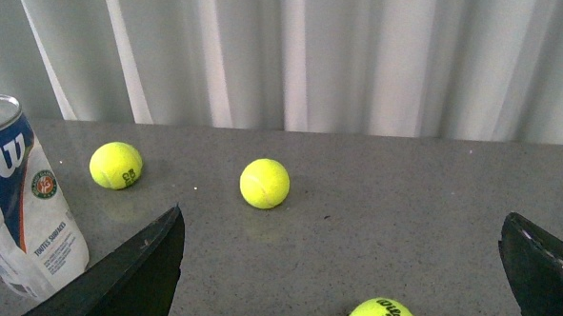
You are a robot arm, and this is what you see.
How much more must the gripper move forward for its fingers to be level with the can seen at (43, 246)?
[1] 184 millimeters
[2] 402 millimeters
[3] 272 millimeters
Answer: [1] 184 millimeters
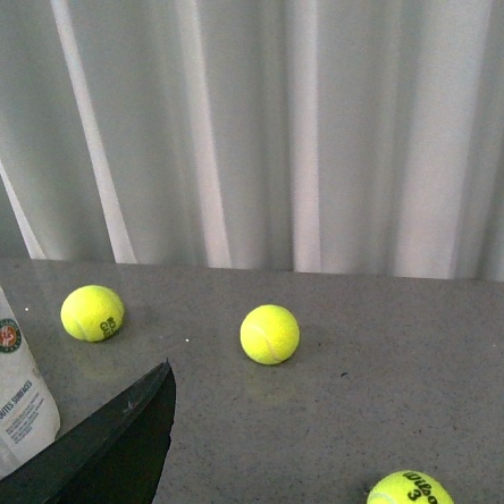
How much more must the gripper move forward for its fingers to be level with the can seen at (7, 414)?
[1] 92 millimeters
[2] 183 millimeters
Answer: [2] 183 millimeters
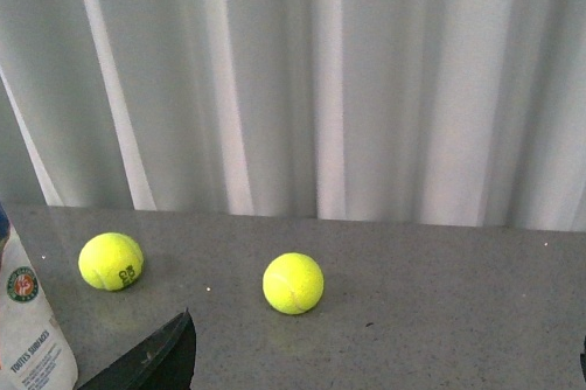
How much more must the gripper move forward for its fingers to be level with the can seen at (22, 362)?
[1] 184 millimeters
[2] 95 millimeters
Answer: [1] 184 millimeters
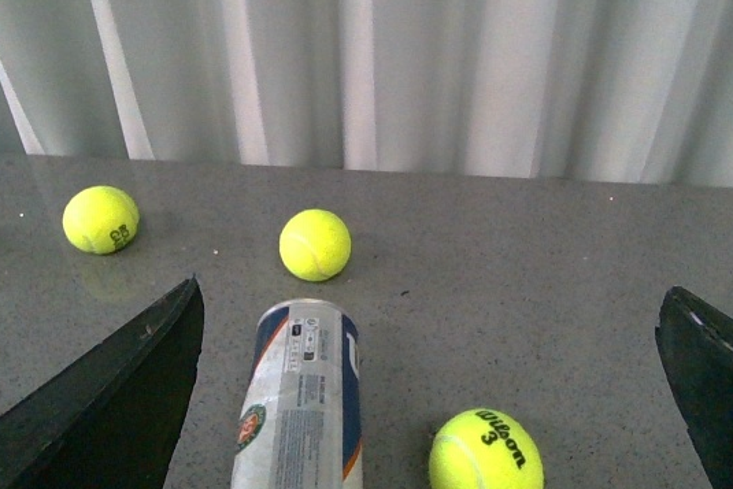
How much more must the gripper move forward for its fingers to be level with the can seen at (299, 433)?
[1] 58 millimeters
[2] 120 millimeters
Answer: [2] 120 millimeters
